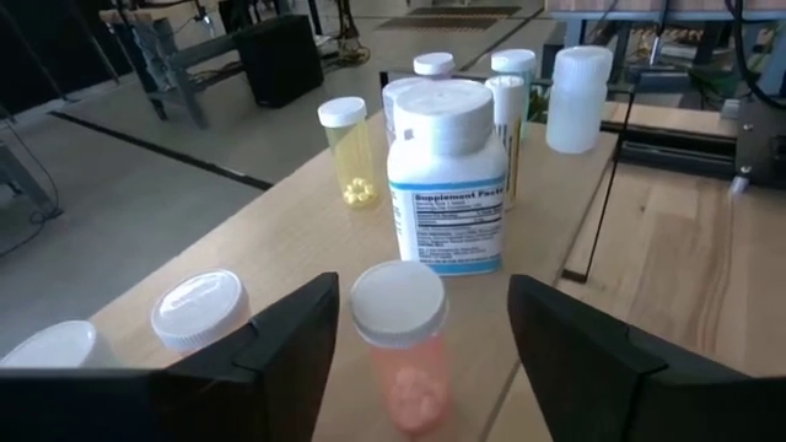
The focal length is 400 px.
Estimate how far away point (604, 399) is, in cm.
6.8
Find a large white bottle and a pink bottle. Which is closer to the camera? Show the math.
Large white bottle: pixel (582, 65), depth ≈ 23.9 cm
Pink bottle: pixel (399, 301), depth ≈ 10.5 cm
Comparison: 10.5 < 23.9
Answer: pink bottle
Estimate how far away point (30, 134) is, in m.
3.370
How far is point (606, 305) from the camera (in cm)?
34.1
